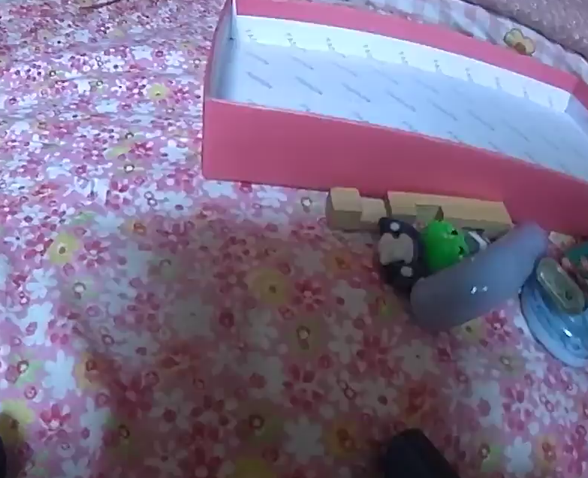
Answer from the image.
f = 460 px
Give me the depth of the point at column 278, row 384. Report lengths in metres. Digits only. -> 0.118
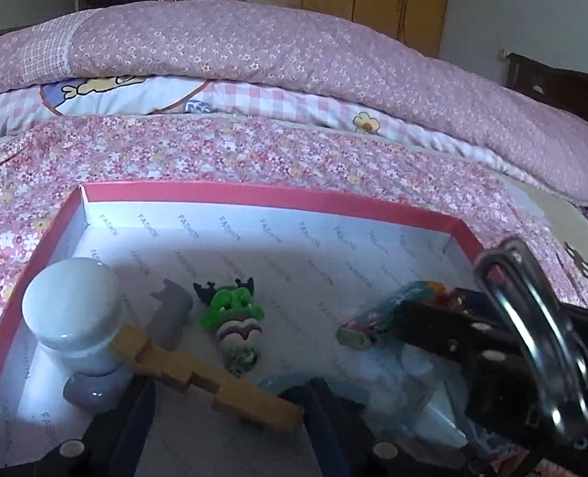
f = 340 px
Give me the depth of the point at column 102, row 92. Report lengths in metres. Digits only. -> 0.425
